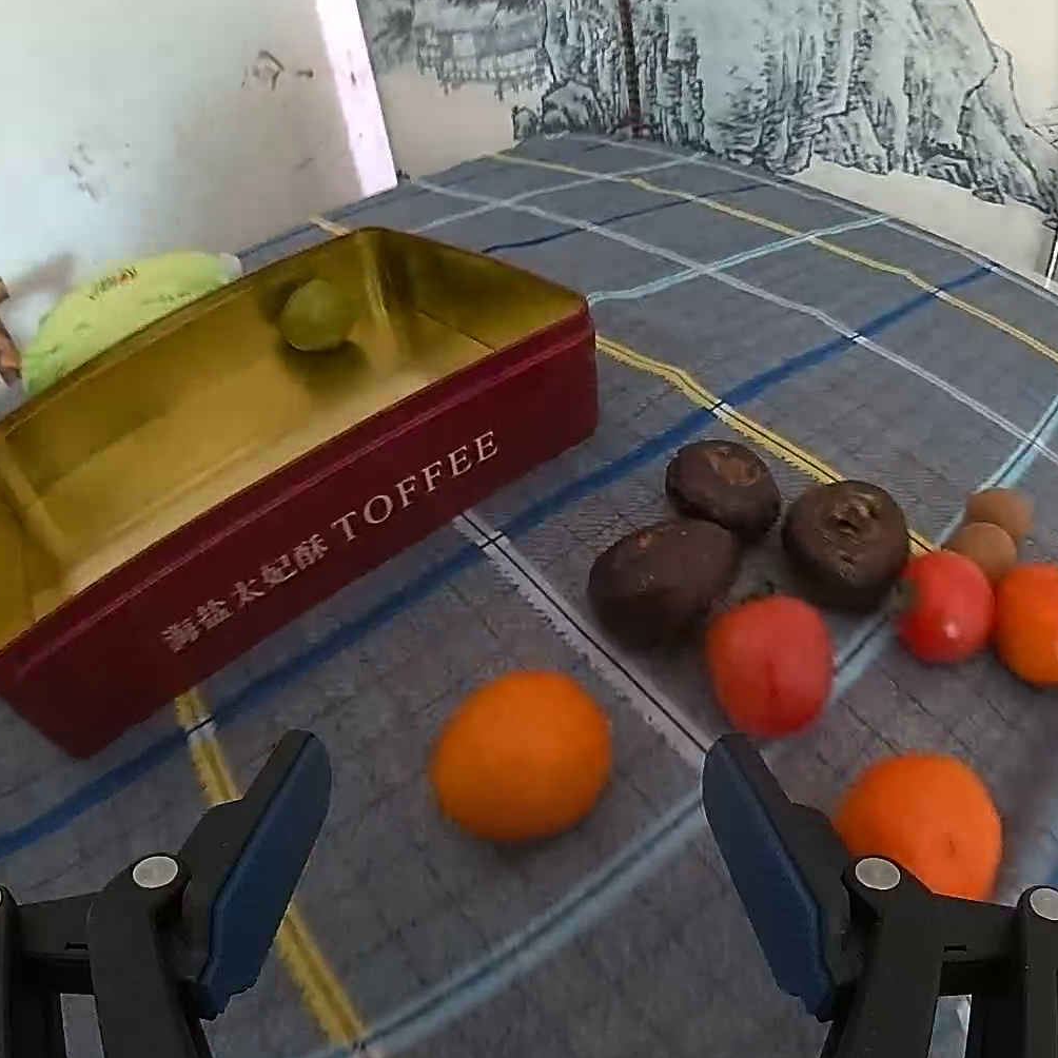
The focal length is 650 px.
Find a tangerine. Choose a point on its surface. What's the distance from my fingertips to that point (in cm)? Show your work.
Where the fingertips would meet: at (518, 746), depth: about 12.9 cm
Tangerine: at (520, 760), depth: about 12.8 cm
Ahead = object depth - fingertip depth = 12.8 - 12.9 = -0.1 cm
Right of the fingertips: about 0.0 cm
Down from the fingertips: about 0.3 cm
Distance = sqrt(ahead^2 + right^2 + down^2) = sqrt((-0.1)^2 + 0.0^2 + 0.3^2) = 0.3 cm
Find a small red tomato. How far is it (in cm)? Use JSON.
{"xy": [946, 589], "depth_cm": 14.5}
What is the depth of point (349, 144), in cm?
94.9
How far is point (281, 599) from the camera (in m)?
0.191
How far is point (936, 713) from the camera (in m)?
0.148
